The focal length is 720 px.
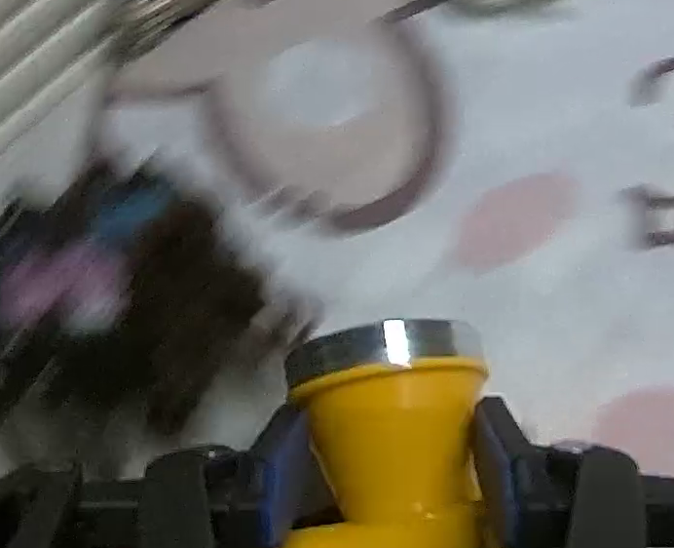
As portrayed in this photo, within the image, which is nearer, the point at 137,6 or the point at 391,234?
the point at 391,234

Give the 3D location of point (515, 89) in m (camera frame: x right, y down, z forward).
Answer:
(0.069, -0.071, 0.270)

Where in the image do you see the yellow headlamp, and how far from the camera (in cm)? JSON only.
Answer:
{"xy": [392, 461], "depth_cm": 12.6}

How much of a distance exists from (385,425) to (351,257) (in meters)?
0.129

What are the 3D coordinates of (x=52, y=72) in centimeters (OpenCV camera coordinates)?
(-16.8, -11.5, 39.1)

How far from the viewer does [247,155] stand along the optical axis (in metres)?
0.298

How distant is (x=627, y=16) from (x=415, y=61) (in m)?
0.093

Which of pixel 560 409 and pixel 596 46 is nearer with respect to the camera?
pixel 560 409

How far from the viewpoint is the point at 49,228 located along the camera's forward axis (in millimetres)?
197

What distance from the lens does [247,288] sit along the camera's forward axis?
0.647 feet

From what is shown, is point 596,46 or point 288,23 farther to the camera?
point 288,23

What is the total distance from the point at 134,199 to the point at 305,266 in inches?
3.15

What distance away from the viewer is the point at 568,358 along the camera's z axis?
0.681ft

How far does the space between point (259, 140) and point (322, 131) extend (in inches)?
1.12

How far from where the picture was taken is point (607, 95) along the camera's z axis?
0.254m

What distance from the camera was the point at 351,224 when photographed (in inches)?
10.22

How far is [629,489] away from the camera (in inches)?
3.26

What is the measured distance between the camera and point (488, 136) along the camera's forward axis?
26.1 centimetres
